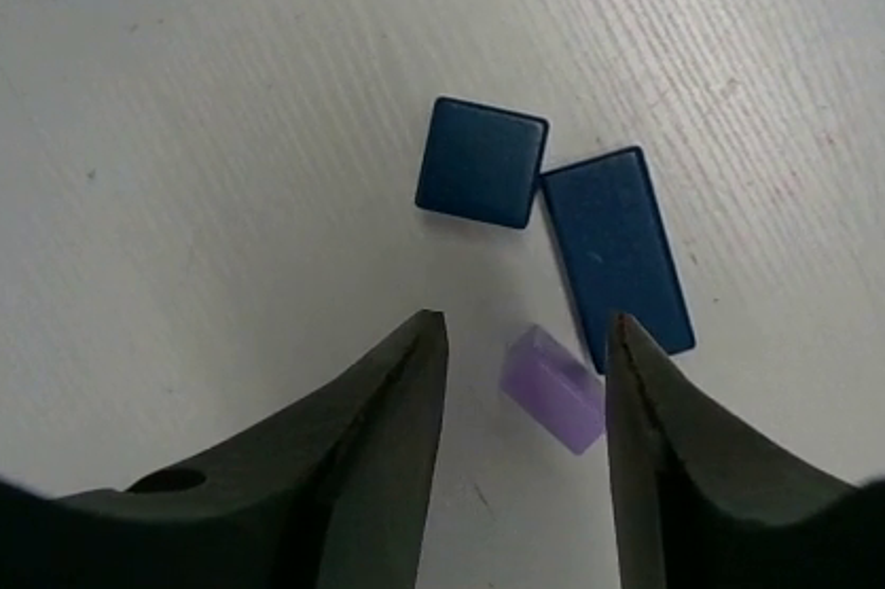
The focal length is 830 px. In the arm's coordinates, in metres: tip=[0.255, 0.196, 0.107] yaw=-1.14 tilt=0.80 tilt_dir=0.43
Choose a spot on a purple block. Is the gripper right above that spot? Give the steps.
Purple block: pixel (547, 378)
Spot straight below the gripper: (536, 267)
Gap right in the picture ~ 0.004 m
Gap up in the picture ~ -0.025 m
Picture right, in the arm's axes = (cos(yaw), sin(yaw)) = (cos(-1.14), sin(-1.14)) = (0.418, -0.909)
Picture up, in the arm's axes = (-sin(yaw), cos(yaw)) = (0.909, 0.418)
Move = gap right * picture right + gap up * picture up = 0.004 * (0.418, -0.909) + (-0.025) * (0.909, 0.418) = (-0.021, -0.014) m
New position = tip + move = (0.255, 0.196) + (-0.021, -0.014) = (0.234, 0.182) m
Length of the move = sqrt((-0.021)**2 + (-0.014)**2) = 0.025 m
Lined up (within 0.02 m)? 0.025 >= 0.02, so no
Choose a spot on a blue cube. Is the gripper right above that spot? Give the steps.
Blue cube: pixel (481, 159)
Spot straight below the gripper: (536, 267)
Gap right in the picture ~ -0.014 m
Gap up in the picture ~ 0.032 m
Picture right, in the arm's axes = (cos(yaw), sin(yaw)) = (cos(-1.14), sin(-1.14)) = (0.418, -0.909)
Picture up, in the arm's axes = (-sin(yaw), cos(yaw)) = (0.909, 0.418)
Move = gap right * picture right + gap up * picture up = -0.014 * (0.418, -0.909) + 0.032 * (0.909, 0.418) = (0.023, 0.026) m
New position = tip + move = (0.255, 0.196) + (0.023, 0.026) = (0.278, 0.222) m
Length of the move = sqrt(0.023**2 + 0.026**2) = 0.035 m
Lined up (within 0.02 m)? 0.035 >= 0.02, so no
